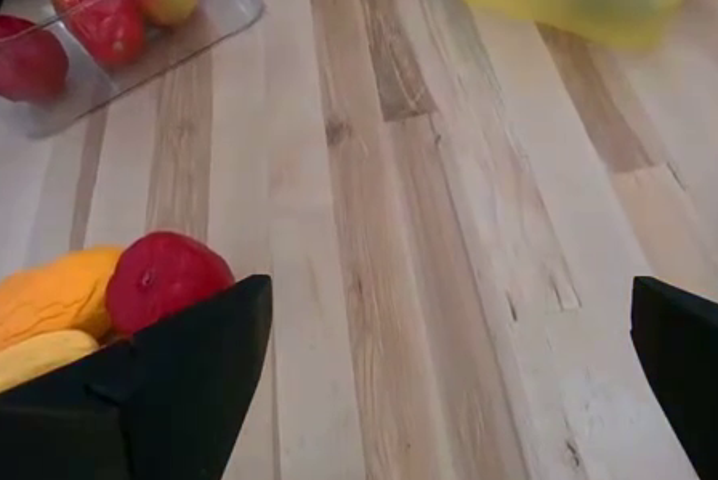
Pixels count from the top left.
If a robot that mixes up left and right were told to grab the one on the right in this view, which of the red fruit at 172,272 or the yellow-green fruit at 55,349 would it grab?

the yellow-green fruit

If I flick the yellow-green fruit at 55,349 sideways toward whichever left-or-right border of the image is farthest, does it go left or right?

right

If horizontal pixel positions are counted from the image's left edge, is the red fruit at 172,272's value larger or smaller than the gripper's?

smaller

